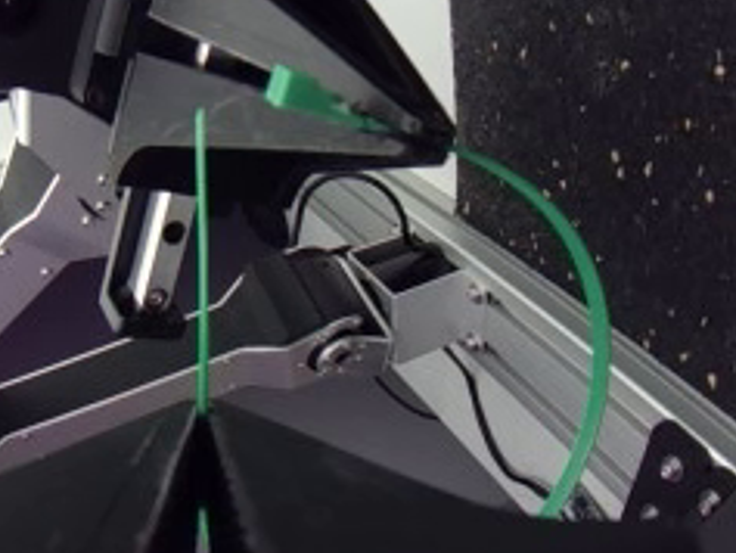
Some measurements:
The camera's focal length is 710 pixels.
Operator: Which is farther out, the surface at x=492, y=284 or the surface at x=712, y=200?
Robot: the surface at x=492, y=284
Operator: So is the surface at x=622, y=51 further from the camera than 0.1 m, would you say? Write 1 for yes and 0 for no.
Robot: 1
Operator: If you measured from the camera, would the surface at x=128, y=13 or the surface at x=402, y=107 be closer?
Robot: the surface at x=402, y=107
Operator: Depth reading at the surface at x=697, y=175 (m)? Round it.
Robot: ~0.30 m
